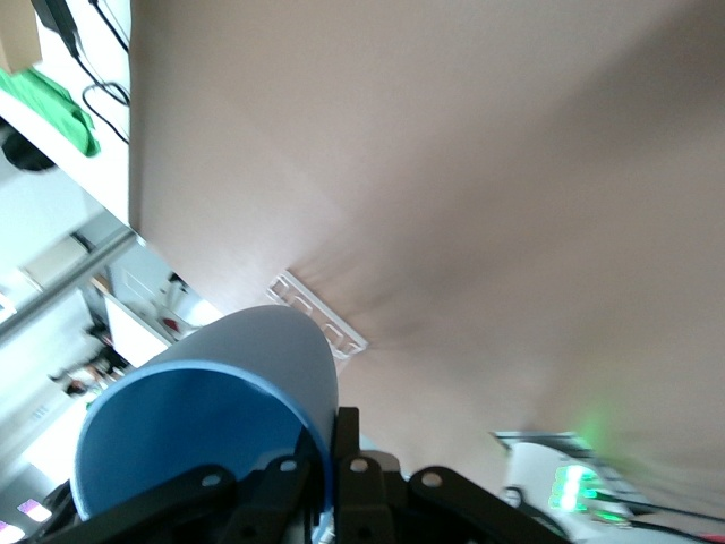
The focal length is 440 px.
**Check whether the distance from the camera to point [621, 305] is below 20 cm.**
Nope

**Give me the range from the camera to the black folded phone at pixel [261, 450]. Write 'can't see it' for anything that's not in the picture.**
can't see it

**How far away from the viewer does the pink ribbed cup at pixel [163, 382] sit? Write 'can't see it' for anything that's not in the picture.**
can't see it

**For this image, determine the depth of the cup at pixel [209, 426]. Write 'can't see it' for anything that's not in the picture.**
About 19.3 cm

